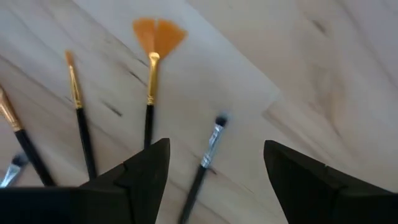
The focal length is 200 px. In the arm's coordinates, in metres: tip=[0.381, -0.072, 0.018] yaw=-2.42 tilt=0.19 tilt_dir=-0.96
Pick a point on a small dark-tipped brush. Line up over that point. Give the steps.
Small dark-tipped brush: at (210, 148)
Where the gripper would land: (214, 132)
Offset right in the picture ≈ -0.002 m
Offset up in the picture ≈ -0.011 m
Picture right, in the arm's axes = (cos(yaw), sin(yaw)) = (cos(-2.42), sin(-2.42)) = (-0.751, -0.661)
Picture up, in the arm's axes = (-sin(yaw), cos(yaw)) = (0.661, -0.751)
Move = offset right × picture right + offset up × picture up = -0.002 × (-0.751, -0.661) + (-0.011) × (0.661, -0.751) = (-0.006, 0.010) m
Goal = tip + move = (0.381, -0.072) + (-0.006, 0.010) = (0.375, -0.062) m
Distance to move = √((-0.006)² + 0.010²) = 0.012 m
Already lined up (within 0.02 m)? 0.012 < 0.02, so yes
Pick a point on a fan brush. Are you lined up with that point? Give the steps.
Fan brush: at (155, 43)
Where the gripper would land: (214, 132)
Offset right in the picture ≈ -0.037 m
Offset up in the picture ≈ 0.058 m
Picture right, in the arm's axes = (cos(yaw), sin(yaw)) = (cos(-2.42), sin(-2.42)) = (-0.751, -0.661)
Picture up, in the arm's axes = (-sin(yaw), cos(yaw)) = (0.661, -0.751)
Move = offset right × picture right + offset up × picture up = -0.037 × (-0.751, -0.661) + 0.058 × (0.661, -0.751) = (0.066, -0.019) m
Goal = tip + move = (0.381, -0.072) + (0.066, -0.019) = (0.447, -0.091) m
Distance to move = √(0.066² + (-0.019)²) = 0.069 m
Lined up (within 0.02 m)? 0.069 ≥ 0.02, so no
